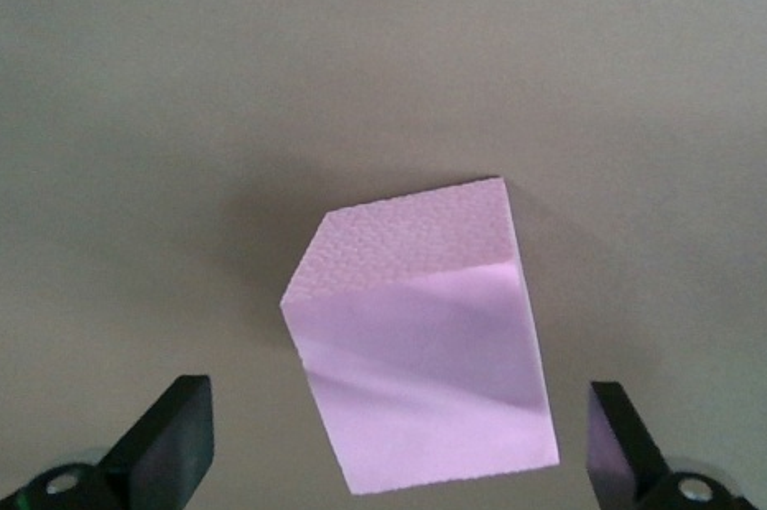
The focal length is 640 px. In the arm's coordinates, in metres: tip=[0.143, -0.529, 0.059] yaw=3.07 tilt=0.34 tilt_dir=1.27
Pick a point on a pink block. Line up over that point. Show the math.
Pink block: pixel (422, 362)
Going straight down, the gripper lands at: (401, 412)
Error right in the picture ≈ 0.007 m
Error up in the picture ≈ 0.019 m
Picture right, in the arm's axes = (cos(yaw), sin(yaw)) = (cos(3.07), sin(3.07)) = (-0.997, 0.072)
Picture up, in the arm's axes = (-sin(yaw), cos(yaw)) = (-0.072, -0.997)
Move = error right × picture right + error up × picture up = 0.007 × (-0.997, 0.072) + 0.019 × (-0.072, -0.997) = (-0.008, -0.018) m
New position = tip + move = (0.143, -0.529) + (-0.008, -0.018) = (0.135, -0.547) m
Distance to move = √((-0.008)² + (-0.018)²) = 0.01970 m
Already lined up (within 0.02 m)? 0.01970 < 0.02, so yes
